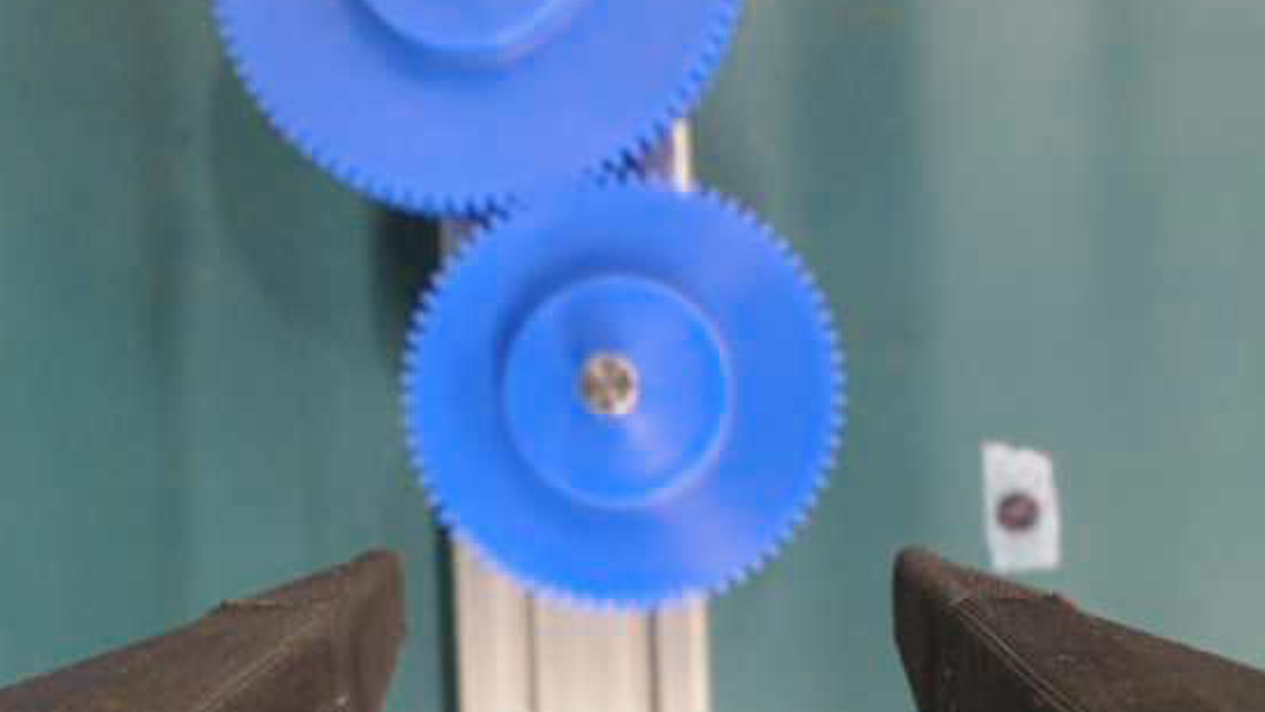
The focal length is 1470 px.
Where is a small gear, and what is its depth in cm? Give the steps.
Pixel: (623, 361)
Endpoints: (405, 395), (840, 395)
Size in pixels = 840 - 405 = 435 px
True size ~ 10.0 cm
Depth = focal length * true size / size in pixels = 1470 * 10.0 / 435 = 33.8 cm
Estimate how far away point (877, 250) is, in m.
0.388
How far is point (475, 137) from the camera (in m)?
0.341
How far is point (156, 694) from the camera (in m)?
0.115
